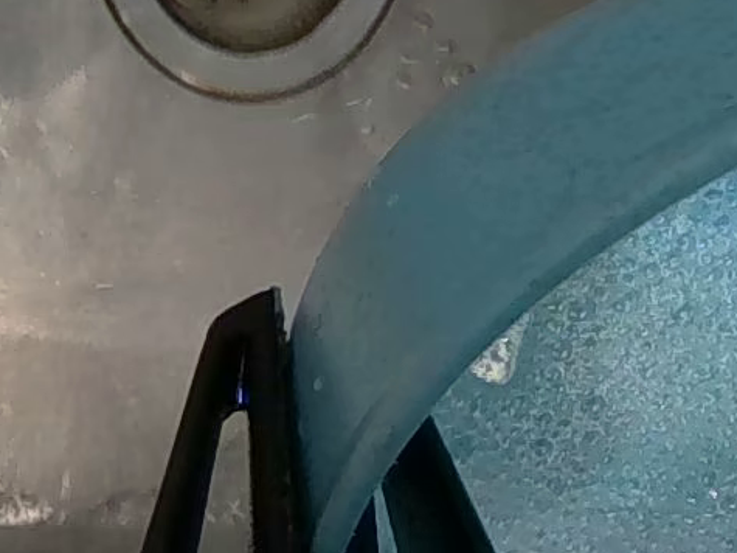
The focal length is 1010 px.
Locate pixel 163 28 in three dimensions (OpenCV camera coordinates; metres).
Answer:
(-0.067, -0.080, 0.331)

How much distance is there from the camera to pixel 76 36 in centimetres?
31.7

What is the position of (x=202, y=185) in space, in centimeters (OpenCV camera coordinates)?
(-5.8, -3.1, 34.7)

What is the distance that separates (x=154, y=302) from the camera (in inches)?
13.52

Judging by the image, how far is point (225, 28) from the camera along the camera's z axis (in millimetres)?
341

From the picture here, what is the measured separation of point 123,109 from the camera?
0.33 m

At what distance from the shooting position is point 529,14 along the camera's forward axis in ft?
1.32

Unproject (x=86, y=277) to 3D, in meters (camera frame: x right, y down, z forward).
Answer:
(-0.095, 0.000, 0.330)

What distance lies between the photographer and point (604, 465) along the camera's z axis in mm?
193

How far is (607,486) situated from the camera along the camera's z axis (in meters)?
0.19

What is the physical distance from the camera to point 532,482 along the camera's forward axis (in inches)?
7.42

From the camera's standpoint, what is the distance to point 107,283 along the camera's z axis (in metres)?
0.33
